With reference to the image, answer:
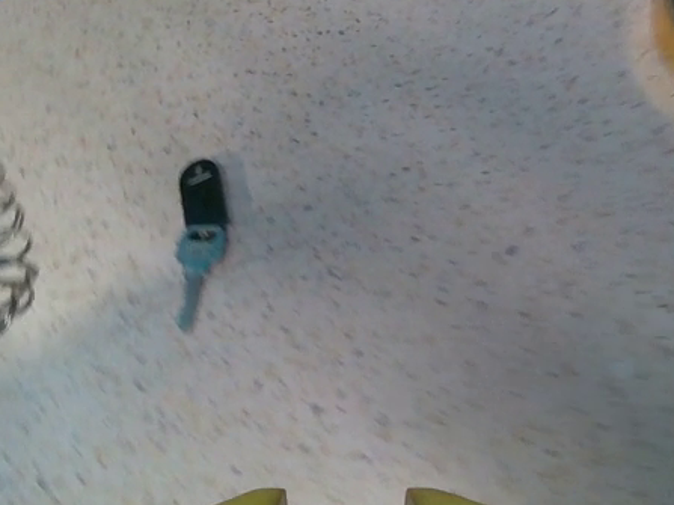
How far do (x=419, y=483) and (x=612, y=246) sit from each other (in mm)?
124

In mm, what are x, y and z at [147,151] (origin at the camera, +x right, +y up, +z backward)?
(-102, 54, -323)

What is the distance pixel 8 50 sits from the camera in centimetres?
39.4

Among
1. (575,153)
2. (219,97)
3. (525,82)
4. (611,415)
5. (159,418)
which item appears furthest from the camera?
(219,97)

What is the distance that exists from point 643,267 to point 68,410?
251mm

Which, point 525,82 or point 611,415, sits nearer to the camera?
point 611,415

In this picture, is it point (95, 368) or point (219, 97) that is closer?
point (95, 368)

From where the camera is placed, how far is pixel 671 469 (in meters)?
0.197

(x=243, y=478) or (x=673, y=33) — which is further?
(x=673, y=33)

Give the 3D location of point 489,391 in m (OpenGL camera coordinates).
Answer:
(0.059, -0.053, -0.223)

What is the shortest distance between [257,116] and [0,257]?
15.3cm

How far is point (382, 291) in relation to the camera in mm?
253

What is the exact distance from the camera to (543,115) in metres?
0.280

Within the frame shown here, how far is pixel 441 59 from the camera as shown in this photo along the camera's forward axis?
12.21 inches

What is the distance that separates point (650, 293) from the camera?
22.9cm

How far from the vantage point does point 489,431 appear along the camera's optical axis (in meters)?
0.216

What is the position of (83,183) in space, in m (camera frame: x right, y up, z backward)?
(-0.137, 0.037, -0.322)

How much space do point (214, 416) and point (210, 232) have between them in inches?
3.45

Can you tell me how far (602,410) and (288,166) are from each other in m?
0.179

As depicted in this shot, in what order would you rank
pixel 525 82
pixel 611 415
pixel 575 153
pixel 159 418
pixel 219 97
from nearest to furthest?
pixel 611 415 < pixel 159 418 < pixel 575 153 < pixel 525 82 < pixel 219 97

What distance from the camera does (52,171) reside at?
332 mm

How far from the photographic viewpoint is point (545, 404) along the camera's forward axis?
217 mm

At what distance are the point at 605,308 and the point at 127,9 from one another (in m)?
0.335
